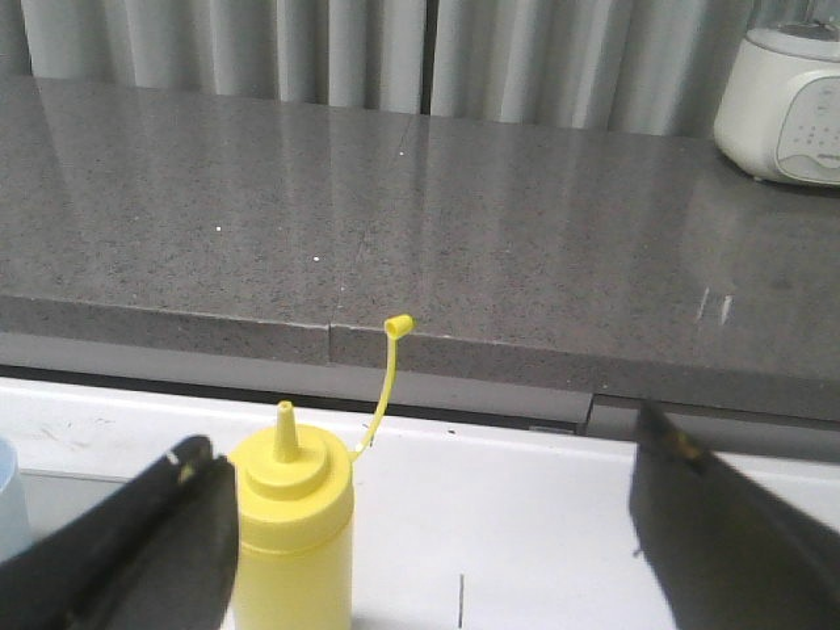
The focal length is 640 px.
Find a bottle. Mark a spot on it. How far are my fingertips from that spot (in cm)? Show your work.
Where the fingertips would meet: at (432, 477), depth ≈ 11.7 cm
Bottle: at (293, 466), depth ≈ 28.9 cm
Forward = object depth − fingertip depth = 28.9 − 11.7 = 17.2 cm
Right of the fingertips ≈ -5.8 cm
Down from the fingertips ≈ 4.2 cm
Total distance = √(forward² + right² + down²) = √(17.2² + (-5.8)² + 4.2²) = 18.6 cm
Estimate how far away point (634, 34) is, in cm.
100.4
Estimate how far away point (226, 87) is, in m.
1.072
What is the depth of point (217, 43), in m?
1.033
